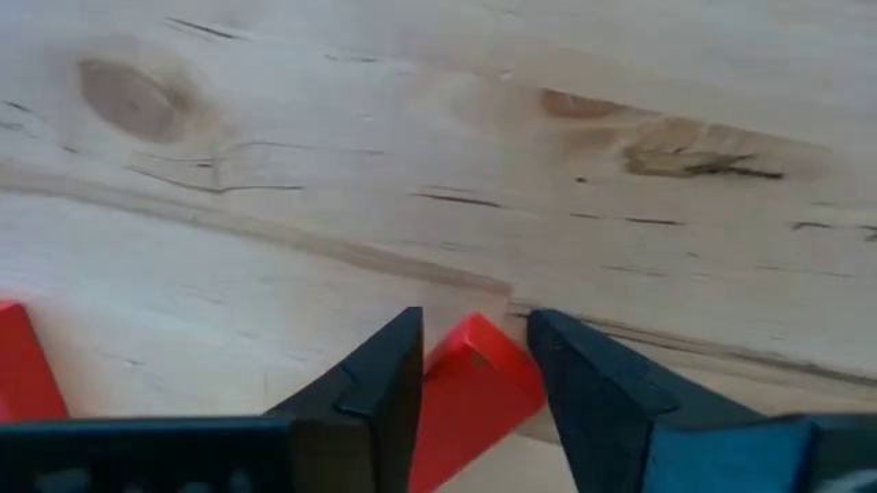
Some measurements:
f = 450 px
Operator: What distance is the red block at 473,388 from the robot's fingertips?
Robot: 2 cm
